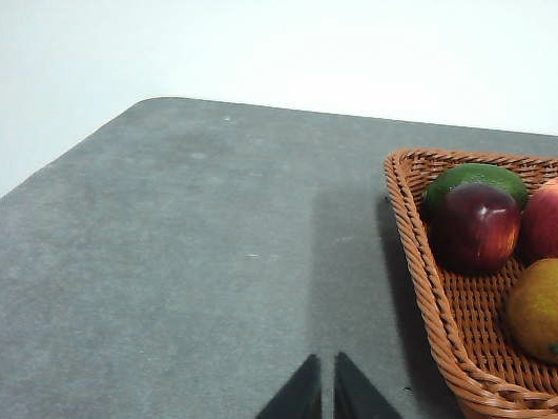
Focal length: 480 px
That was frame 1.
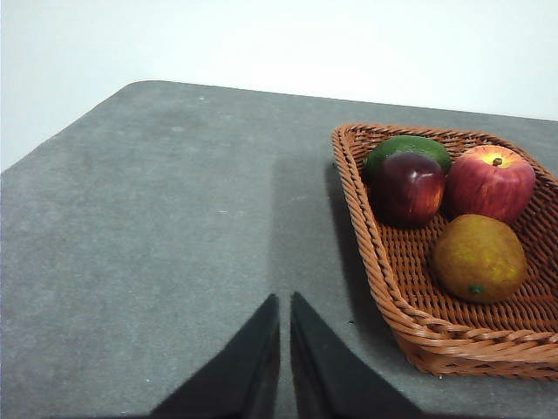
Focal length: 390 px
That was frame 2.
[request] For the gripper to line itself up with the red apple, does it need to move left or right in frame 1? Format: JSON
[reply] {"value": "right"}
